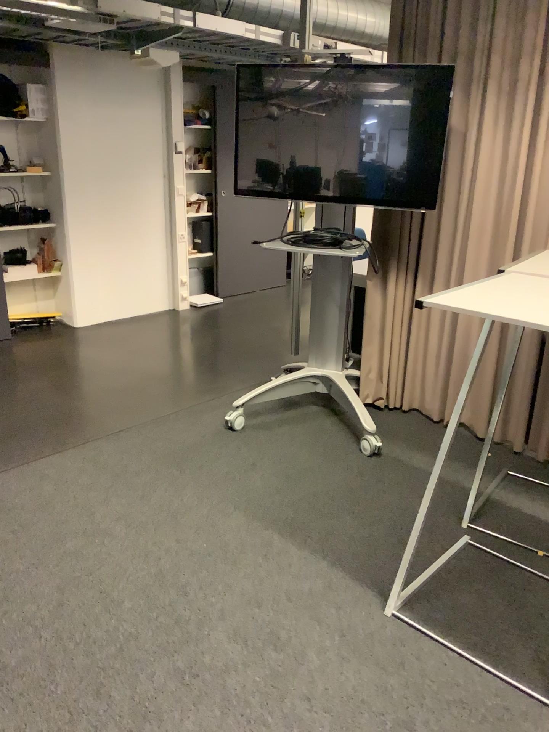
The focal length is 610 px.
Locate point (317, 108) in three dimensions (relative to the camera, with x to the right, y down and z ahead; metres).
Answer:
(0.22, -1.25, 3.04)

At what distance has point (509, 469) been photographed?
300 cm

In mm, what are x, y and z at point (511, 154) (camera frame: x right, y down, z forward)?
(1128, -963, 2879)

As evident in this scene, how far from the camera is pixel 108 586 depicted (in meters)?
2.16

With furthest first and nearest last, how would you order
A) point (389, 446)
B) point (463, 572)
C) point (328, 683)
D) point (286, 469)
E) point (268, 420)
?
point (268, 420) → point (389, 446) → point (286, 469) → point (463, 572) → point (328, 683)

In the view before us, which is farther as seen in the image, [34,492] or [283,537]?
[34,492]

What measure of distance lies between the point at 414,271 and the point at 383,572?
1771 mm

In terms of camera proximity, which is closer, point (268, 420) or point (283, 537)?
point (283, 537)

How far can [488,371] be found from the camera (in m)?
2.90

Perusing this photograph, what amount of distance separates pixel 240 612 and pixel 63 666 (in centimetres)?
57

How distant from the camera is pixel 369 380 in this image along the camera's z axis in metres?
3.71

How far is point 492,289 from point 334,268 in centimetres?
163

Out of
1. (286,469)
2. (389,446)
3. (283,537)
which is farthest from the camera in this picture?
(389,446)

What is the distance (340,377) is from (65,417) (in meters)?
1.59

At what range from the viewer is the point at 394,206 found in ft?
9.94

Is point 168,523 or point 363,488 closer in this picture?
point 168,523

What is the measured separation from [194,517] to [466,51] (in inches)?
99.6

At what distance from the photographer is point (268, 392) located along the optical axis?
353cm

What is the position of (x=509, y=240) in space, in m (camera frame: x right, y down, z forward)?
(1.15, -0.58, 2.98)

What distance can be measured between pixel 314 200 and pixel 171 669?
227 centimetres

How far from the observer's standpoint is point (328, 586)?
218 cm

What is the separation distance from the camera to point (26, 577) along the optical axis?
2195 millimetres

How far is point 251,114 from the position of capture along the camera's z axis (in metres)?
3.19
